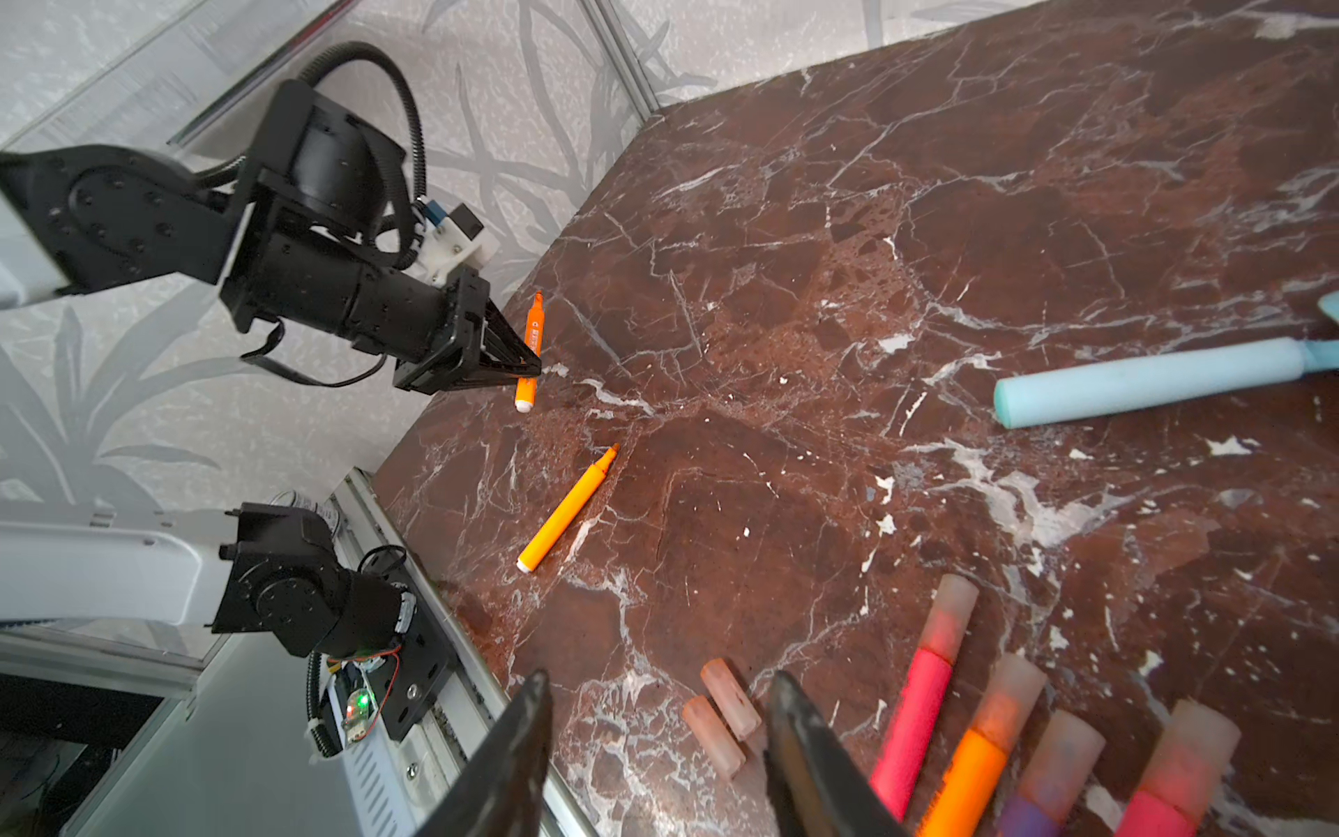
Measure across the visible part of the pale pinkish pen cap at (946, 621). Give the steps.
Actual size ≈ 3.6 cm
Edge pixels: (935, 654), (962, 577)
Size in pixels = √((962 − 935)² + (654 − 577)²) = 82 px
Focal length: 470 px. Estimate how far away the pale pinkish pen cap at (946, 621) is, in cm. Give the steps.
Depth = focal length × actual size / size in pixels = 470 × 3.6 / 82 = 20.6 cm
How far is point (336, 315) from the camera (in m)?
0.31
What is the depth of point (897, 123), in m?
0.44
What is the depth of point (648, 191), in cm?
64.3
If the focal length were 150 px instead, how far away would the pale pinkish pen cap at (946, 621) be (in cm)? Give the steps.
Depth = focal length × actual size / size in pixels = 150 × 3.6 / 82 = 6.6 cm
